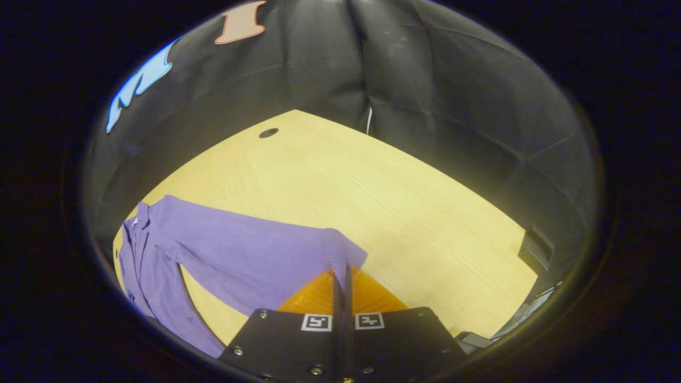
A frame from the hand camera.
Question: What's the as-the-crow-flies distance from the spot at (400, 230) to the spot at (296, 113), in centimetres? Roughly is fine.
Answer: Around 47 centimetres

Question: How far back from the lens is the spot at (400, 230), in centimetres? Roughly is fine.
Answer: Around 17 centimetres

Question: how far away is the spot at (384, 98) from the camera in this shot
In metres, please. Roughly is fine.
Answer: Around 0.47 metres

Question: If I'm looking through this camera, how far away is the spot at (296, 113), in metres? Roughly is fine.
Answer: Around 0.45 metres

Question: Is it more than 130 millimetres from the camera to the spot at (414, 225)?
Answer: Yes

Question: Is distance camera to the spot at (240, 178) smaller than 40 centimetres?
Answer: Yes

